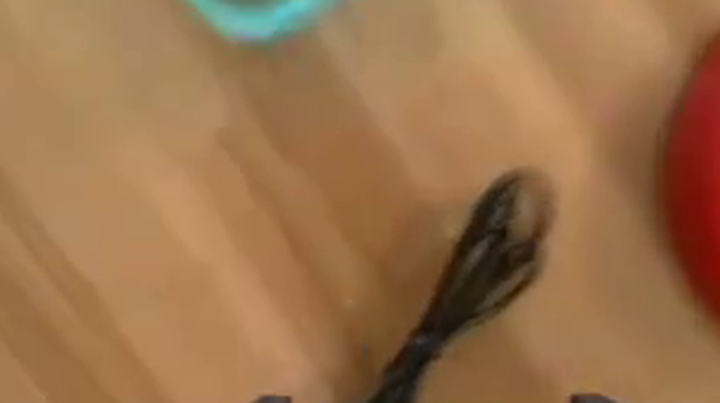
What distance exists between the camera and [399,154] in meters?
0.277

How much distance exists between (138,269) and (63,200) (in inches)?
1.36

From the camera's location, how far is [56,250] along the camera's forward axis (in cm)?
27.0

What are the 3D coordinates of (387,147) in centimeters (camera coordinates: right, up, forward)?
(1.0, 1.8, 27.7)

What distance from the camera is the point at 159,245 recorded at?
10.72 inches

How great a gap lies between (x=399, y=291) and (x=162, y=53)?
11.6 cm

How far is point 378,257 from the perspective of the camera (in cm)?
27.6

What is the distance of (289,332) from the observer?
0.899ft

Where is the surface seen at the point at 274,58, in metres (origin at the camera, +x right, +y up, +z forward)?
(-0.029, 0.048, 0.275)

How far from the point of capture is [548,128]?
0.916ft

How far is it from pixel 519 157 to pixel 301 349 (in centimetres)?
10.3

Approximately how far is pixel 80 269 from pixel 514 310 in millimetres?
154

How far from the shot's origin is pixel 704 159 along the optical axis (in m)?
0.258

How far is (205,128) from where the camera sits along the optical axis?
0.274 meters

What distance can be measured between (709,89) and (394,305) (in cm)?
12.9

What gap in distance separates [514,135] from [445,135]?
2.5 centimetres

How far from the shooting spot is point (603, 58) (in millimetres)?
280

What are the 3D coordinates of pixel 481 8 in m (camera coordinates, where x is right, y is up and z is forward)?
(0.042, 0.066, 0.279)
